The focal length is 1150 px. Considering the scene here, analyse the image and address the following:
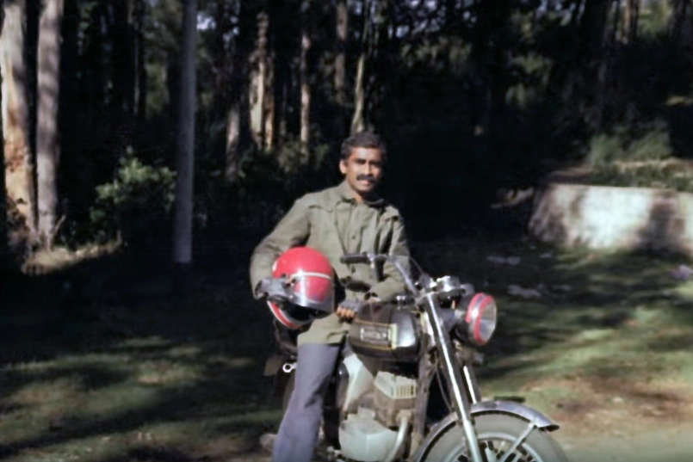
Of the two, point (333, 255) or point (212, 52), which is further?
point (212, 52)

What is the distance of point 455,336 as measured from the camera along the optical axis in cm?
479

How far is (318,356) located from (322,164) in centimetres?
1958

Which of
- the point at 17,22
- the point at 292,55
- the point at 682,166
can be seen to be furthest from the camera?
the point at 292,55

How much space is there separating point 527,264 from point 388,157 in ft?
18.4

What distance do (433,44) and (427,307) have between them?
24661mm

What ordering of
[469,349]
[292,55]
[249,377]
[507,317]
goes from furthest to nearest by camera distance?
1. [292,55]
2. [507,317]
3. [249,377]
4. [469,349]

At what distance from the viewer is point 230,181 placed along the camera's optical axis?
22.1 metres

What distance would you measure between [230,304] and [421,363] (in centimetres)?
950

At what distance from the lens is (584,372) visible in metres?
10.1

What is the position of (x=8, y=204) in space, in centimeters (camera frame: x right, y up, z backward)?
(-489, 39, -1666)

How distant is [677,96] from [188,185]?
23.3 m

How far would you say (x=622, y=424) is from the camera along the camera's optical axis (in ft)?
26.8

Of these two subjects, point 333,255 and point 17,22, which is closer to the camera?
point 333,255

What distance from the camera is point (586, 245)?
18.7 m

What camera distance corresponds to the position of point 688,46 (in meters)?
34.1

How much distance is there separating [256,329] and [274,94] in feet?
97.7

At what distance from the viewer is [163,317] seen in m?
13.5

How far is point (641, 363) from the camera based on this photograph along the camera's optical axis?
10.4 metres

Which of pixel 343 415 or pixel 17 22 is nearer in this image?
pixel 343 415

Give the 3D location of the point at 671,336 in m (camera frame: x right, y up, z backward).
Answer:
(3.30, -1.08, -11.72)

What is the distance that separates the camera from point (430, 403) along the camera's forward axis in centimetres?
515

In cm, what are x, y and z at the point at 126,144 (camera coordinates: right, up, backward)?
(-396, 156, -2072)
